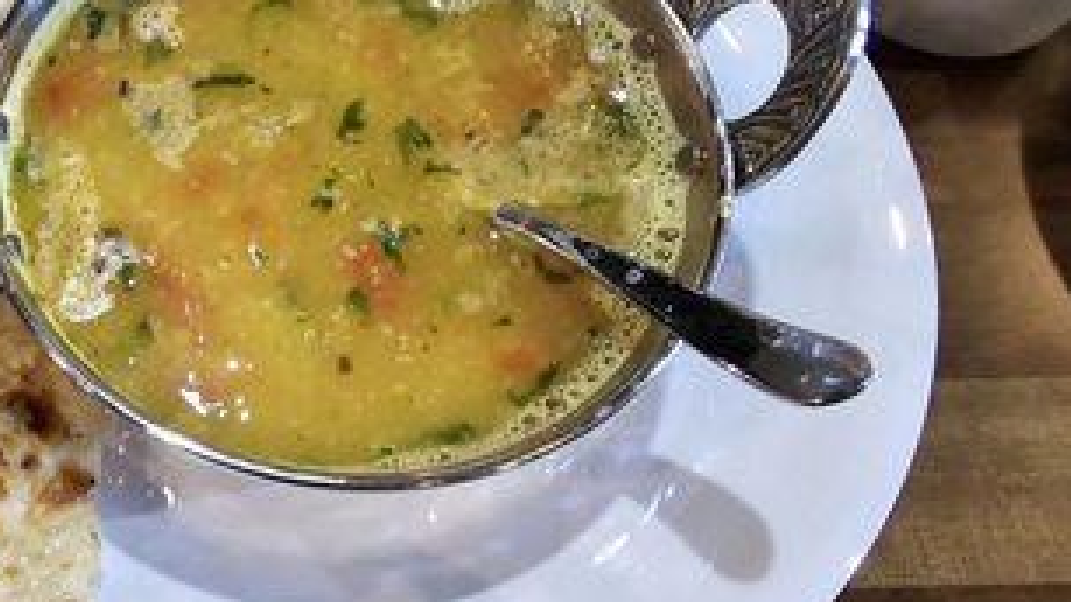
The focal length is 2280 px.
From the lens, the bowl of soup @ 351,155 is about 49.8 centimeters away.
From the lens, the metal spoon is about 45.1 centimeters away.
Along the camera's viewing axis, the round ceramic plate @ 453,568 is 46.9 centimeters out.
